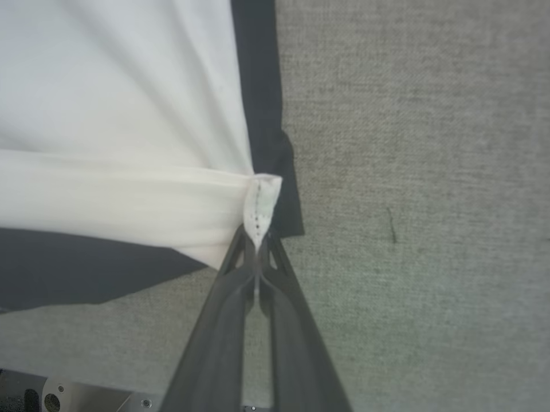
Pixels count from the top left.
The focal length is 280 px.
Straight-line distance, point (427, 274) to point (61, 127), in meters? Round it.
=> 0.14m
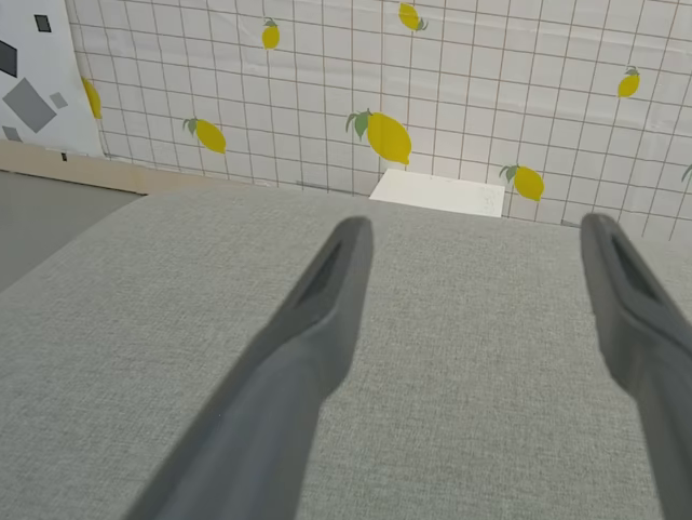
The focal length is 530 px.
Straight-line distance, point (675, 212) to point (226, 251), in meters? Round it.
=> 0.76m
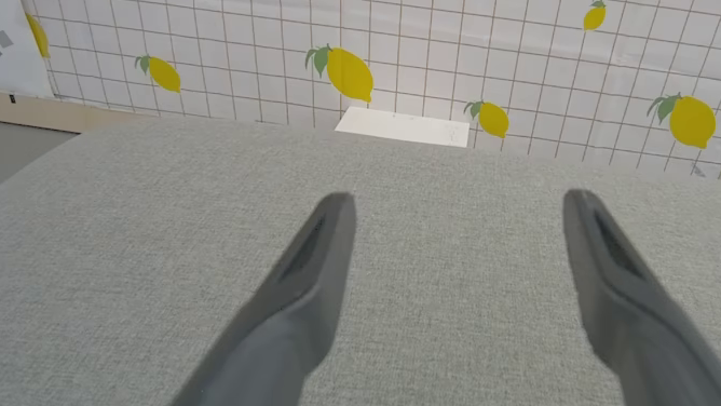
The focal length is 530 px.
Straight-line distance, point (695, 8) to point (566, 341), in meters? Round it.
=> 0.69m
